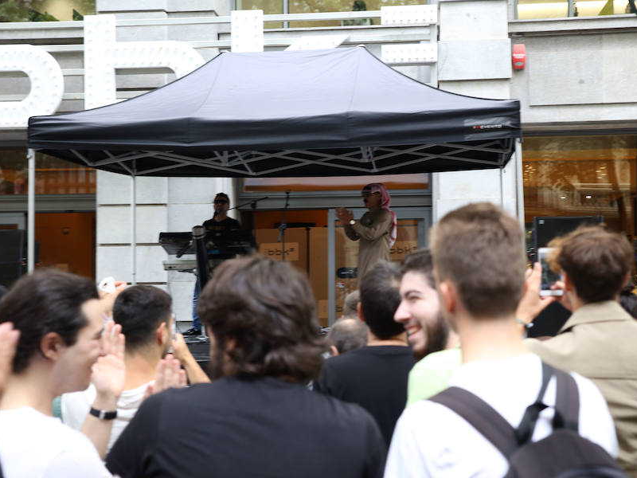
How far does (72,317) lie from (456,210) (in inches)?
45.6

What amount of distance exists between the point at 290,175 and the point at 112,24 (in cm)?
309

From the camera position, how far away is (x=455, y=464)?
4.86ft

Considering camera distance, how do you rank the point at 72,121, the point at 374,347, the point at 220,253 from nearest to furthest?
the point at 374,347, the point at 72,121, the point at 220,253

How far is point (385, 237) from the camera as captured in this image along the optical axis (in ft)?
26.9

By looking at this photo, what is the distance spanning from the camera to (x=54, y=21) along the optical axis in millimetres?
10521

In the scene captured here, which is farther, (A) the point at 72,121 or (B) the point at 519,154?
(B) the point at 519,154

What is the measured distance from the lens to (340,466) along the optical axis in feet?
5.60

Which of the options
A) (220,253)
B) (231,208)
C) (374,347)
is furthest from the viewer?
(231,208)

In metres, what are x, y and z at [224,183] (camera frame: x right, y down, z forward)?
(-1.33, -0.78, 10.16)

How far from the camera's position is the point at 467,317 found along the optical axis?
1652mm

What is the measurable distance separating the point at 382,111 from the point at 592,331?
3.95 metres

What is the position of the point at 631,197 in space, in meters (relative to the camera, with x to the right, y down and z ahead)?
(4.38, -0.58, 10.03)

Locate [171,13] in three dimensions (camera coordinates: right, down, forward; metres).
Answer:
(-2.09, -3.20, 10.31)

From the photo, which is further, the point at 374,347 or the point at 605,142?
the point at 605,142

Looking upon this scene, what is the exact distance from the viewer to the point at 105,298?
378 cm

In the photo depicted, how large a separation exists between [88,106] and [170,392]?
795 cm

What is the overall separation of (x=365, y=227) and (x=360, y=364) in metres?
5.20

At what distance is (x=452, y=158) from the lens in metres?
7.69

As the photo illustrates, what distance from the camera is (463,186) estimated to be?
31.4 ft

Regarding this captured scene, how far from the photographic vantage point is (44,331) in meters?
2.06

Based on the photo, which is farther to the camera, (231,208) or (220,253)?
(231,208)

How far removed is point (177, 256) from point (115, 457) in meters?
6.23
